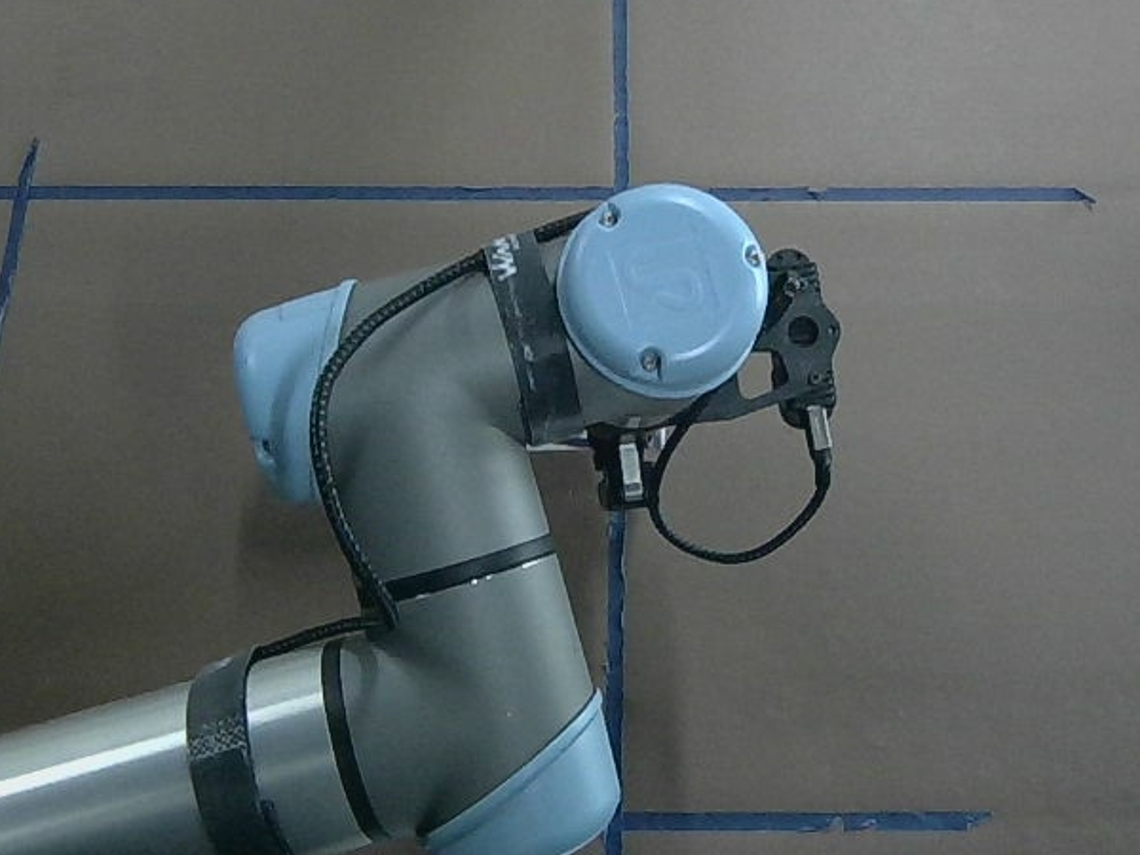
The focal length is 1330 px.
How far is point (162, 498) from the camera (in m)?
0.820
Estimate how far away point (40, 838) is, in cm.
46.3
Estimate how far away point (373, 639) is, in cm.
49.6
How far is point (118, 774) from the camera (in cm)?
47.3
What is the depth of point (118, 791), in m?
0.470
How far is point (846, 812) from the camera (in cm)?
76.1
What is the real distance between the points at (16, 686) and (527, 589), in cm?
45.3
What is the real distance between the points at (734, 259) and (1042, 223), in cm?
48.6
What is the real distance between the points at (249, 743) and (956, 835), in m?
0.446
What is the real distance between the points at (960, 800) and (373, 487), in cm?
45.0
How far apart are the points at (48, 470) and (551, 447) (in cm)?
46.4
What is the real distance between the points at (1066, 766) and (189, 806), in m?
0.507
